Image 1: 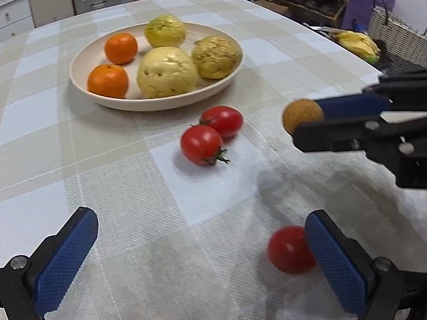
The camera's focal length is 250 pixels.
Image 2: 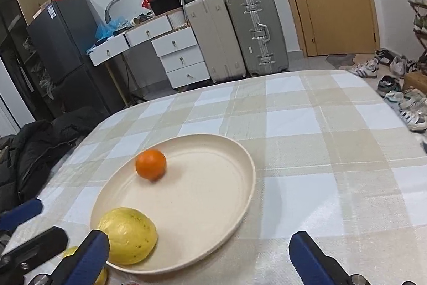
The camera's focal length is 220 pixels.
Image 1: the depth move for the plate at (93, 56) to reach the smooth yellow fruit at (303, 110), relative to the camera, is closer
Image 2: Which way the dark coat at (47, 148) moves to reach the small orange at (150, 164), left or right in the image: right.
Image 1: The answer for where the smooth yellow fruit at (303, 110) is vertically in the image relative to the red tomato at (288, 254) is up.
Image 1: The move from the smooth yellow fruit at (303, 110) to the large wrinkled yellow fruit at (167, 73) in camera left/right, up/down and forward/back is 9.1 cm left, 4.2 cm up and 7.5 cm forward.
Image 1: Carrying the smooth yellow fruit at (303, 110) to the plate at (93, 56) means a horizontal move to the left in the frame.
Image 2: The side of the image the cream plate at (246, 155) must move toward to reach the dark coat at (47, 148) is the left.
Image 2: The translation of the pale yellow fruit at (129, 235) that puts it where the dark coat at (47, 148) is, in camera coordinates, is 54.8 cm left, 15.4 cm up and 53.9 cm forward.
